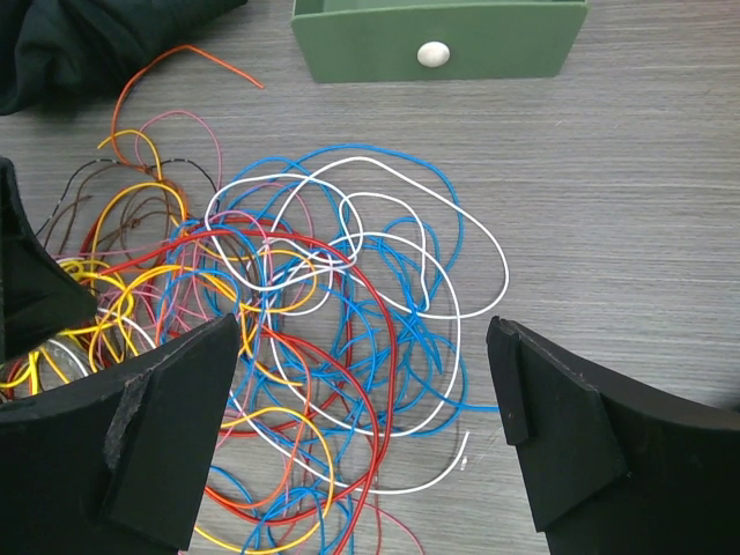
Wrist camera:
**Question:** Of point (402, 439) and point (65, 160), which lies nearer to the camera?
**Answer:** point (402, 439)

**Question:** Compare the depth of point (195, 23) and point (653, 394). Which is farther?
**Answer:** point (195, 23)

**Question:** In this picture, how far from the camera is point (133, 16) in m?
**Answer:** 0.312

